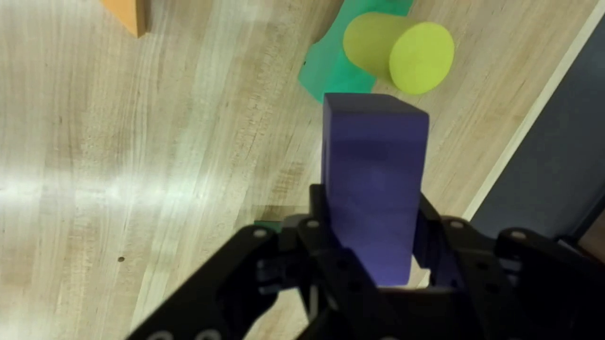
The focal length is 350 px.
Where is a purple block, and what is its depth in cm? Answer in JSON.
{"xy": [375, 125], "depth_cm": 13.2}
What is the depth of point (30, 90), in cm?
28.8
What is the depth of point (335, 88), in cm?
26.4
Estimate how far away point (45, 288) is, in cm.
37.4
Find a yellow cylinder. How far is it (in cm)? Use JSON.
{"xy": [398, 46], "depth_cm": 17.8}
